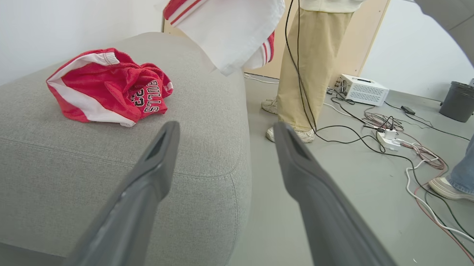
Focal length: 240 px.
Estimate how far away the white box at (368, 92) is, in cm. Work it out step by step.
Physical size ≈ 40.2 cm
Edge pixels: (340, 84), (385, 97)
Size in pixels = √((385 - 340)² + (97 - 84)²) = 47 px
Distance = focal length × physical size / size in pixels = 240 × 40.2 / 47 = 205.3 cm
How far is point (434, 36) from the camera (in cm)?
216.5
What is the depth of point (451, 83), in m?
2.23
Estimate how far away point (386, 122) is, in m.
1.70
